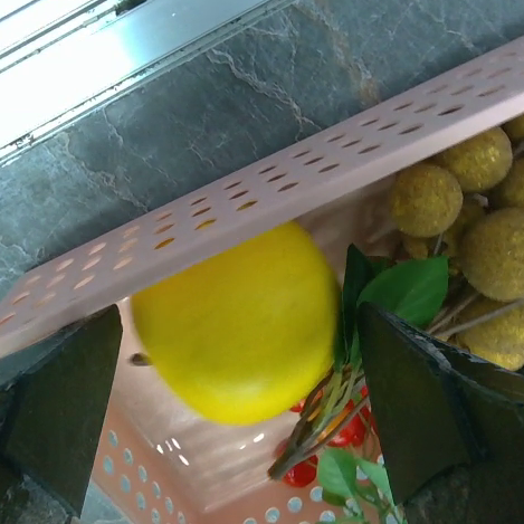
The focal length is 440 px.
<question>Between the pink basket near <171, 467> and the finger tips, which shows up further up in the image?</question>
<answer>The finger tips</answer>
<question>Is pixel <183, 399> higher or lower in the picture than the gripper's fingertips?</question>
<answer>Lower</answer>
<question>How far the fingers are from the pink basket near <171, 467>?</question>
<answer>Approximately 14.4cm</answer>
